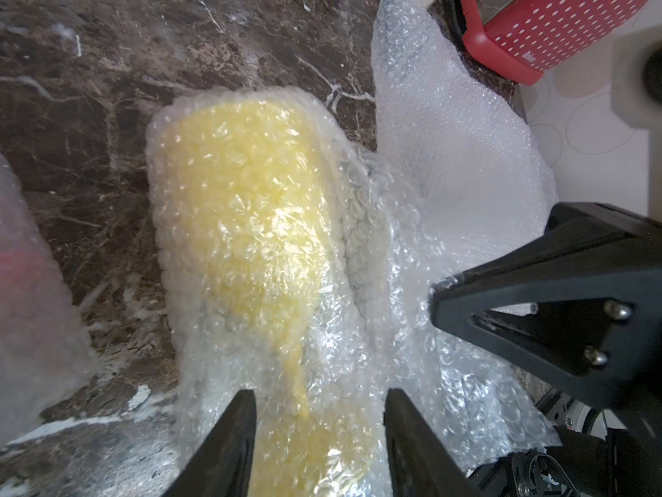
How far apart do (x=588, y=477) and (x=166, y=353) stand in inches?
18.81

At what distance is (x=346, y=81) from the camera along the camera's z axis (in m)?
0.28

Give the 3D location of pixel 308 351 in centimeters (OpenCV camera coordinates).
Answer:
(-1.1, 4.7, 13.5)

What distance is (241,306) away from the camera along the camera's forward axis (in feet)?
0.42

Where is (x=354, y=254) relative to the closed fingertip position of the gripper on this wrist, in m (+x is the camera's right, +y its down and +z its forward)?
(0.016, -0.047, 0.055)

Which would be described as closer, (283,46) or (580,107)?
(283,46)

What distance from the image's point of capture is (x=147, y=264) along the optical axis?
0.16 meters

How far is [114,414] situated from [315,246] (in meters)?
0.13

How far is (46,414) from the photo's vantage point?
0.12 meters

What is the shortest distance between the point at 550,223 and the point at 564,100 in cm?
63.1

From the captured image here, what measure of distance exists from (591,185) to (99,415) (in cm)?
79.6

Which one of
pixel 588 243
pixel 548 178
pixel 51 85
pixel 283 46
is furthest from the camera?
pixel 548 178

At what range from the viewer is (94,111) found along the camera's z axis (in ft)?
0.50

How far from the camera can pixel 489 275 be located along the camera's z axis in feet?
0.41

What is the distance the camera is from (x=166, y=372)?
6.11 inches

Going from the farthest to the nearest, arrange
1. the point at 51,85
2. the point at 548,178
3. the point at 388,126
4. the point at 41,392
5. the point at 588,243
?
the point at 548,178 > the point at 388,126 > the point at 51,85 > the point at 588,243 > the point at 41,392

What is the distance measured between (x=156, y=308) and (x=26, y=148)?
9.9 cm

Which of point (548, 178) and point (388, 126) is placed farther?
point (548, 178)

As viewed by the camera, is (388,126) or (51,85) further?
(388,126)

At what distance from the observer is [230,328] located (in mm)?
129

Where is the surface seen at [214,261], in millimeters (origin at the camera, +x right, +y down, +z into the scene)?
(-54, 5, 127)

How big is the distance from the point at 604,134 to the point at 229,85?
2.300 feet

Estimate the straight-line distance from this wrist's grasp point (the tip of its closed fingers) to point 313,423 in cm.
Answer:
4.3

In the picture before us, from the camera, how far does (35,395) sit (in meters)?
0.08

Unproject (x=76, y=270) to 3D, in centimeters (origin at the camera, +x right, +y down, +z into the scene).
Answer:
(-13.2, 1.0, 13.8)

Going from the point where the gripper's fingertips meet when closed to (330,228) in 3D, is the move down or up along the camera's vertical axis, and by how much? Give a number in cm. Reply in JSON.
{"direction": "up", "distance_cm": 6.0}

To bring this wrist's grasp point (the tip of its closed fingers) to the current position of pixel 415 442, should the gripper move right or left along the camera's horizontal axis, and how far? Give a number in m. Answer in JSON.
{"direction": "right", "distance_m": 0.025}
